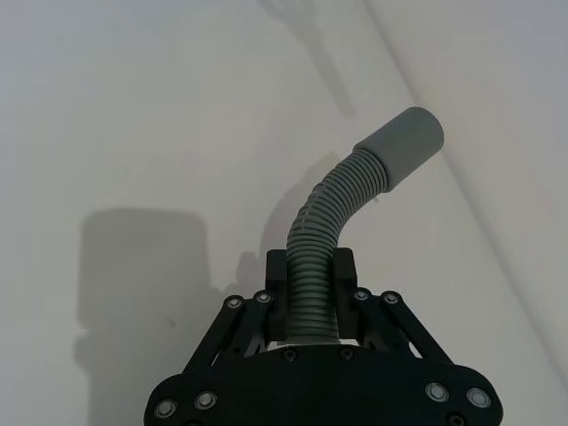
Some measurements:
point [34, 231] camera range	16.4 cm
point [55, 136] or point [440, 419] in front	Point [440, 419]
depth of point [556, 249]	37.1 cm
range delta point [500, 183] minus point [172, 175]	18.3 cm
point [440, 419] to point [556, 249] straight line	35.8 cm
